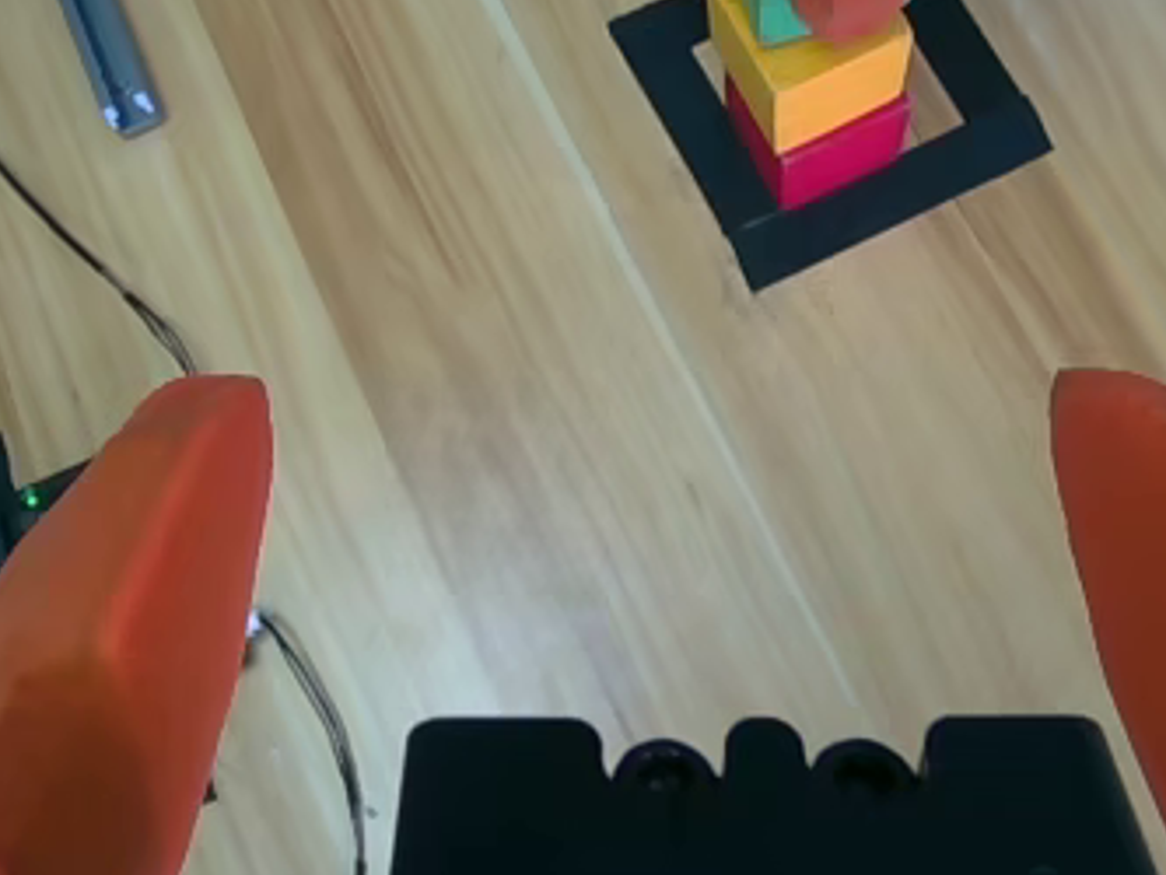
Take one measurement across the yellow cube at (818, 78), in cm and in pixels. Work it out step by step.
Actual size ≈ 4.9 cm
Edge pixels: (720, 53), (893, 97)
Apparent size = √((893 − 720)² + (97 − 53)²) = 179 px
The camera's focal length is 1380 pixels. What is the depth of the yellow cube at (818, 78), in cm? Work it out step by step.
Distance from the camera = focal length × actual size ÷ apparent size = 1380 × 4.9 ÷ 179 = 37.8 cm
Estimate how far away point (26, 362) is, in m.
0.431
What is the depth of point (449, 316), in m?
0.422
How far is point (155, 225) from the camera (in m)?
0.439
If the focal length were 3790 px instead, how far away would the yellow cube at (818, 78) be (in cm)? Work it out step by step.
Distance from the camera = focal length × actual size ÷ apparent size = 3790 × 4.9 ÷ 179 = 103.7 cm
